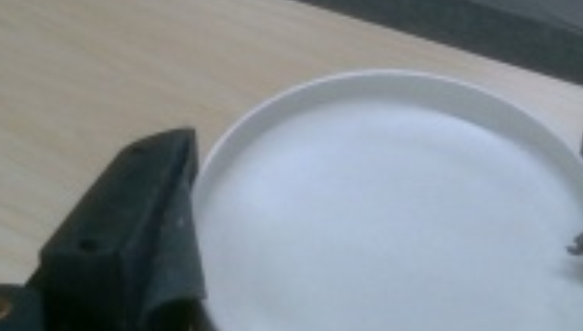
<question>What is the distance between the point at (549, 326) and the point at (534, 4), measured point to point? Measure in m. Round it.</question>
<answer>1.69 m</answer>
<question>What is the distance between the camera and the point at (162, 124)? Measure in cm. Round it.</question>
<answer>38 cm</answer>
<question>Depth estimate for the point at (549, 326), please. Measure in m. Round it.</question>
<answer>0.08 m</answer>
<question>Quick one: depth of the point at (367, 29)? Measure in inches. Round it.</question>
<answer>17 in</answer>
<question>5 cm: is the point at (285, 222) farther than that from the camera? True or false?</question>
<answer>true</answer>
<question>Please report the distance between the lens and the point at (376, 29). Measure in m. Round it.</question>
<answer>0.44 m</answer>
